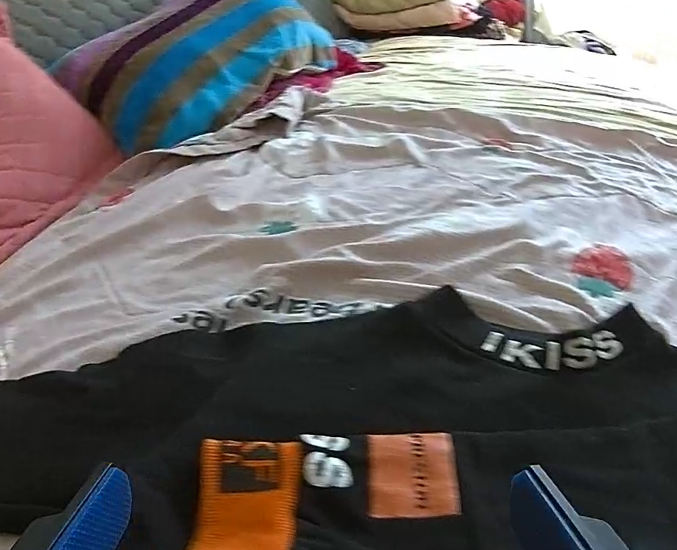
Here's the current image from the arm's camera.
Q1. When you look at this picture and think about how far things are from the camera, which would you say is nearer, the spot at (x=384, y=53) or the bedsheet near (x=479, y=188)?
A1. the bedsheet near (x=479, y=188)

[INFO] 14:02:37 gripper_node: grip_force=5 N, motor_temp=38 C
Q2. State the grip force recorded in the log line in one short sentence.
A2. The recorded grip force is 5 N.

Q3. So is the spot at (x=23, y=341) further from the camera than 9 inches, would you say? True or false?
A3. true

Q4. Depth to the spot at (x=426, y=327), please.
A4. ~11.4 inches

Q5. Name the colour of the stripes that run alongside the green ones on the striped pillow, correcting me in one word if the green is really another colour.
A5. Blue

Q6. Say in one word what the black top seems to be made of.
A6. Fabric

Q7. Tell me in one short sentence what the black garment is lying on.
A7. The black garment is lying on a bed.

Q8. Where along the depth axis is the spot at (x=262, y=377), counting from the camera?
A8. ~10.7 inches

